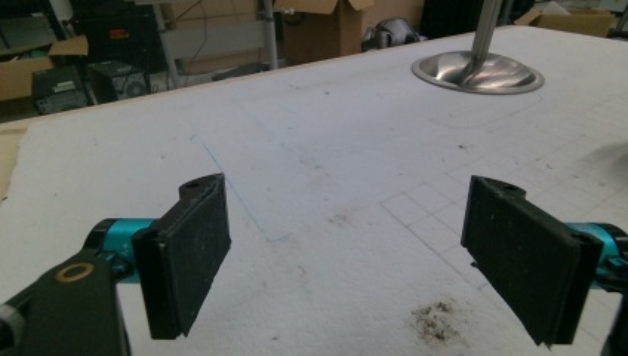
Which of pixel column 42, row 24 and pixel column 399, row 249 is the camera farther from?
pixel column 42, row 24
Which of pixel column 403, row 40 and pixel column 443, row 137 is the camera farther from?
pixel column 403, row 40
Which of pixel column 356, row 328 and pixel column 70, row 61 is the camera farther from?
pixel column 70, row 61
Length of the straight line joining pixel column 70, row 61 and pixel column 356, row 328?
around 229 cm
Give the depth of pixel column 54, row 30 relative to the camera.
around 207 cm
